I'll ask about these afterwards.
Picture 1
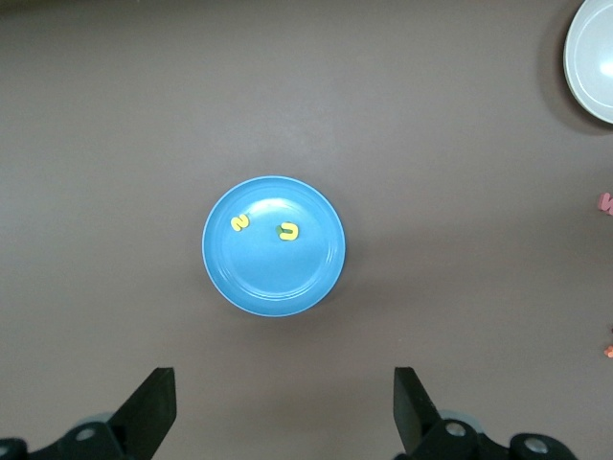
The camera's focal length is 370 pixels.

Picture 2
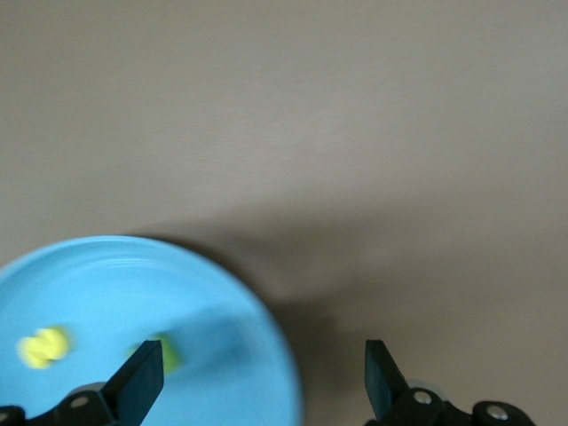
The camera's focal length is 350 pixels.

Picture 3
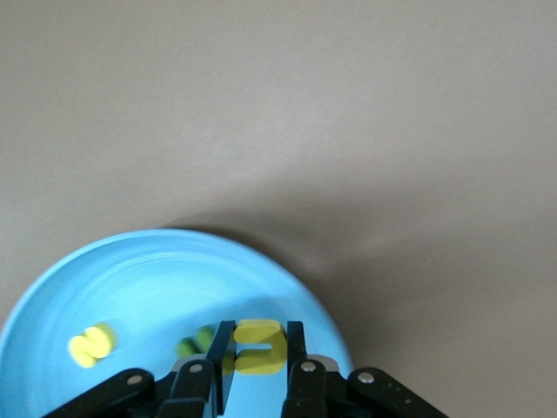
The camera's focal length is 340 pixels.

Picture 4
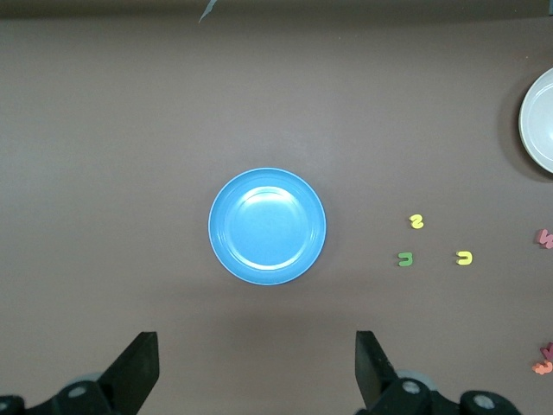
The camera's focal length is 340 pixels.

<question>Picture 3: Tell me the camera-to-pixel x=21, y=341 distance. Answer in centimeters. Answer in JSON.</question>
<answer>{"result_cm": 18.6}</answer>
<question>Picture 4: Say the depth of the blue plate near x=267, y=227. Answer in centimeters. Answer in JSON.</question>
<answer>{"result_cm": 58.1}</answer>
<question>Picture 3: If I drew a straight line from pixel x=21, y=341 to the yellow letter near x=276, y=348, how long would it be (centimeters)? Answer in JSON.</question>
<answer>{"result_cm": 14.7}</answer>
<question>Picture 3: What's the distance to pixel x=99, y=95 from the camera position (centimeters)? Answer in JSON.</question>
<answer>{"result_cm": 18.9}</answer>
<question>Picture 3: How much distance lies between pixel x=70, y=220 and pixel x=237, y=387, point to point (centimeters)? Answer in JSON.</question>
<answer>{"result_cm": 13.9}</answer>
